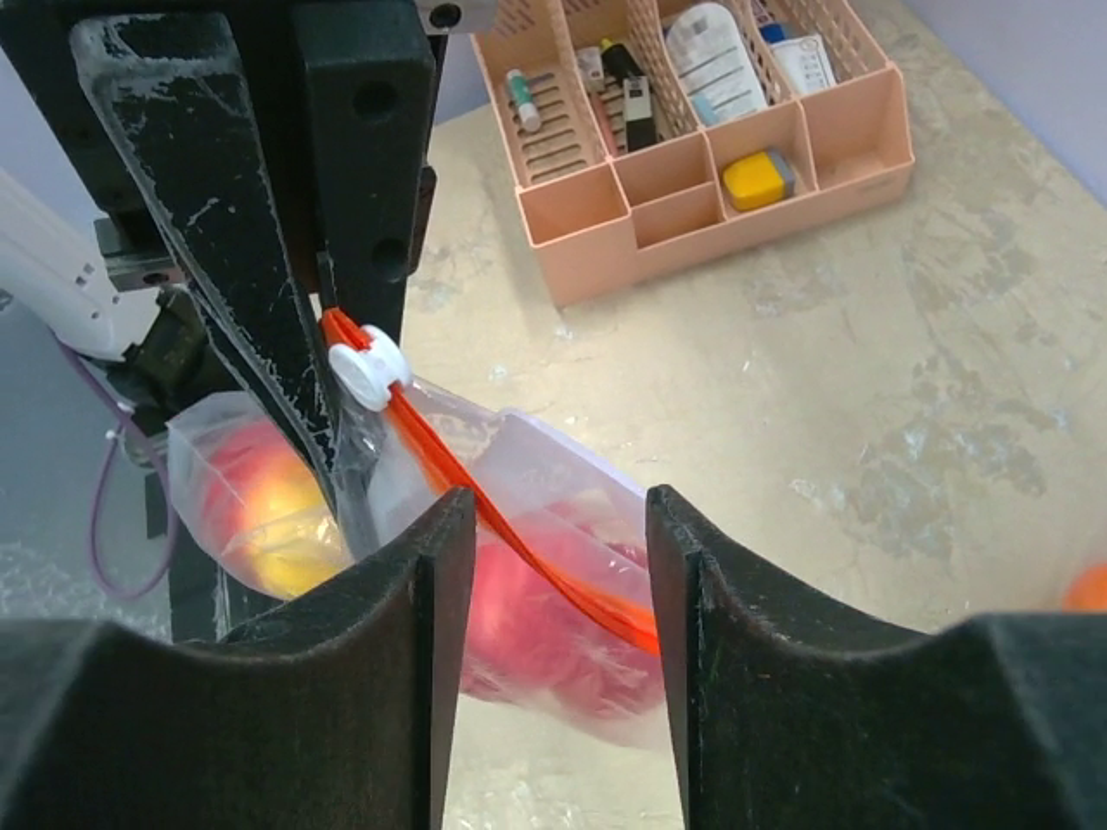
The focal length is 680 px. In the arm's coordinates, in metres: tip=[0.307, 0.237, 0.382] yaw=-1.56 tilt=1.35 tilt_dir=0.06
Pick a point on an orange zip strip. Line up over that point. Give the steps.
Orange zip strip: at (455, 472)
Where the gripper would land: (577, 525)
Offset right in the image ≈ -0.023 m
Offset up in the image ≈ 0.006 m
Image right, in the arm's axes = (cos(yaw), sin(yaw)) = (cos(-1.56), sin(-1.56)) = (0.011, -1.000)
Image up, in the arm's axes = (-sin(yaw), cos(yaw)) = (1.000, 0.011)
Move = offset right × image right + offset up × image up = -0.023 × (0.011, -1.000) + 0.006 × (1.000, 0.011) = (0.006, 0.023) m
New position = tip + move = (0.307, 0.237) + (0.006, 0.023) = (0.313, 0.260) m
Length of the move = √(0.006² + 0.023²) = 0.024 m
Lined up before the move (within 0.02 m)? 0.024 ≥ 0.02, so no
